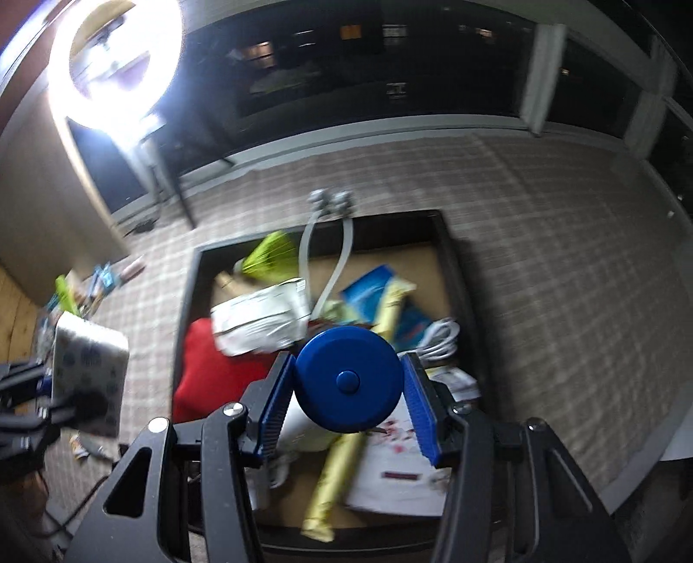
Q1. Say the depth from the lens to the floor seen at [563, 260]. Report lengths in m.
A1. I'd say 0.270 m.

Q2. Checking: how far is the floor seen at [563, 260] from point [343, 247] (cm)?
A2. roughly 29.7 cm

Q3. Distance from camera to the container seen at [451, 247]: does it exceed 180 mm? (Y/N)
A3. Y.

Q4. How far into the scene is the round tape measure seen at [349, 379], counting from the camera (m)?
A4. Maybe 0.105 m.

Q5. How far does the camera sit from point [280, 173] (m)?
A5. Approximately 0.412 m.

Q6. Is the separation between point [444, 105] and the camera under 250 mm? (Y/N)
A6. N.

